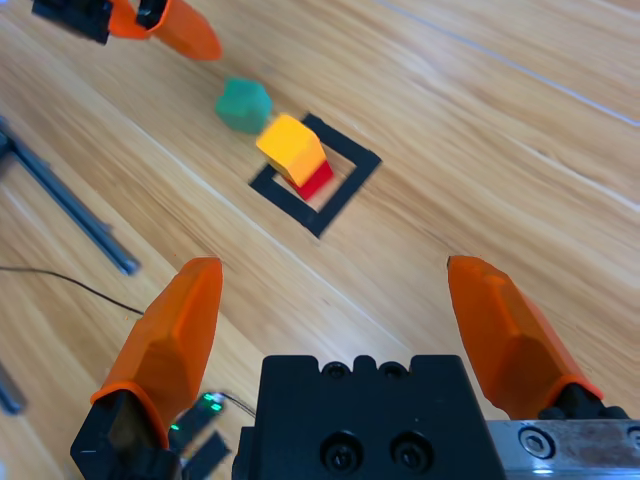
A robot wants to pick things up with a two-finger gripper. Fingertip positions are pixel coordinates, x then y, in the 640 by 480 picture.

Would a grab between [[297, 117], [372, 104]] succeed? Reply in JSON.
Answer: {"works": false, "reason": "misses"}

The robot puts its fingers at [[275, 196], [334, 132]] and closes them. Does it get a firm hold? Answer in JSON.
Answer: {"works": true}

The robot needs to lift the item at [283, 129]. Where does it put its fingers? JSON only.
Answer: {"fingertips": [[275, 186], [314, 127]]}

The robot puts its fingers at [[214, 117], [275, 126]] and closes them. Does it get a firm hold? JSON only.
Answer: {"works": true}

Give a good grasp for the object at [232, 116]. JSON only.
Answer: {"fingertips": [[217, 140], [279, 86]]}

